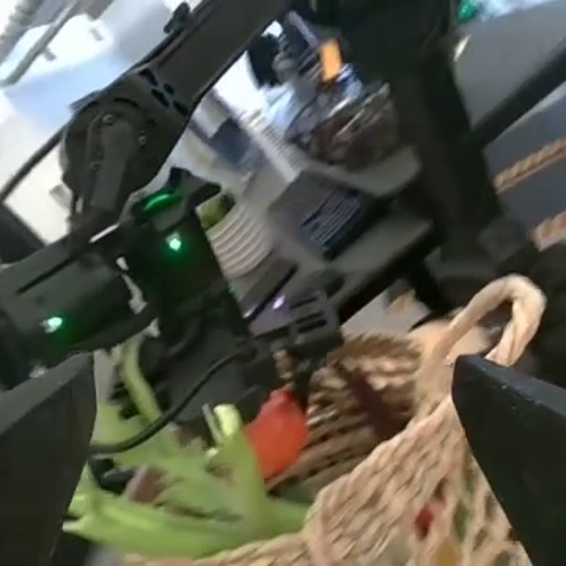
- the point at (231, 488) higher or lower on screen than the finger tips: Lower.
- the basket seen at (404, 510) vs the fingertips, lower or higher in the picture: Lower.
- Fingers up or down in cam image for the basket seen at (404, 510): Down.
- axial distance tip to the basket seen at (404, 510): 12.1 cm.
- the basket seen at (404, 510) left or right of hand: Right.
